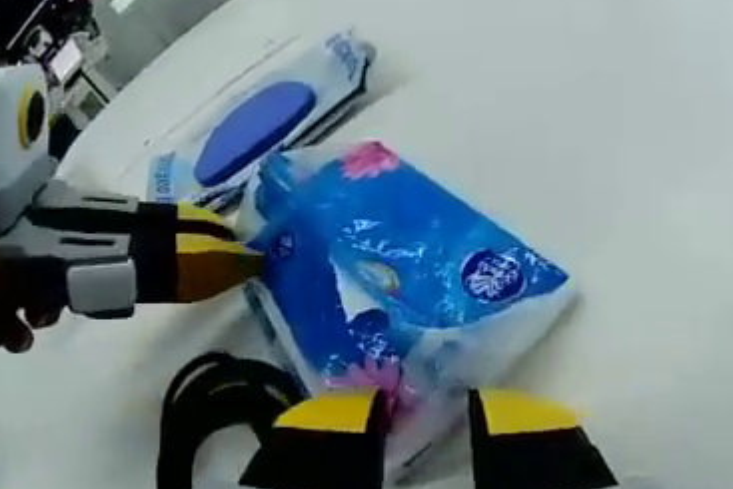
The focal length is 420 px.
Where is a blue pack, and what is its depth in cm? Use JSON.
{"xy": [394, 288], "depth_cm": 14.1}
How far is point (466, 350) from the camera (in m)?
0.126
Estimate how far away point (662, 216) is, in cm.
14.5
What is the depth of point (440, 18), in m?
0.314
